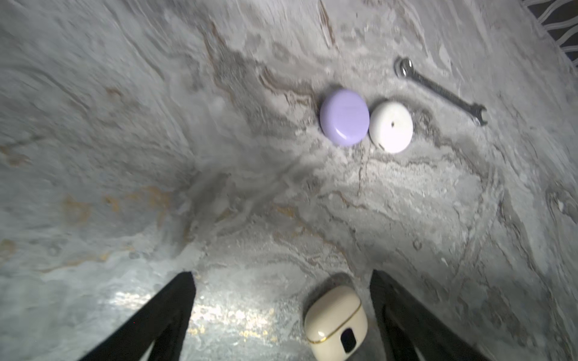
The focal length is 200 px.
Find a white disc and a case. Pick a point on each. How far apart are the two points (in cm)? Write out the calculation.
White disc: pixel (391, 127), depth ~ 19.8 cm
Case: pixel (336, 319), depth ~ 16.1 cm
Offset across the image ~ 16.3 cm
Depth offset = 19.8 - 16.1 = 3.7 cm
Total distance = sqrt(offset across the image**2 + depth offset**2) = sqrt(16.3**2 + 3.7**2) = 16.7 cm
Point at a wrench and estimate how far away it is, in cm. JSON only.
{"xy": [438, 91], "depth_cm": 26.0}
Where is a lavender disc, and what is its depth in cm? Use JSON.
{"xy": [344, 117], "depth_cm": 18.1}
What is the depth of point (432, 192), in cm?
24.3
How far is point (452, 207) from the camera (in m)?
0.254
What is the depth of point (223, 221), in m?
0.155
